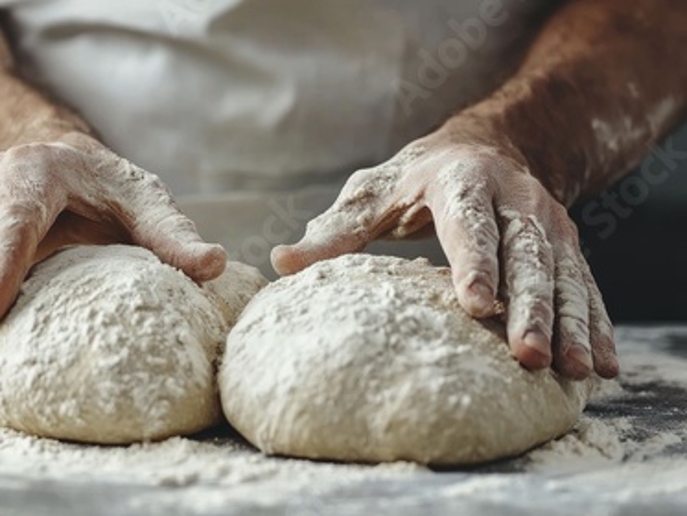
[request] At what distance from the camera does the surface at (446, 69) appear (m)?
[reply] 1.36 m.
[request] How far would I have to move to get from the surface at (608, 63) to the flour-dusted dough at (382, 369) in a straight line (m)?
[reply] 0.54 m.
[request] From the camera, how far is the flour-dusted dough at (382, 369) (m)?
[reply] 0.92 m.
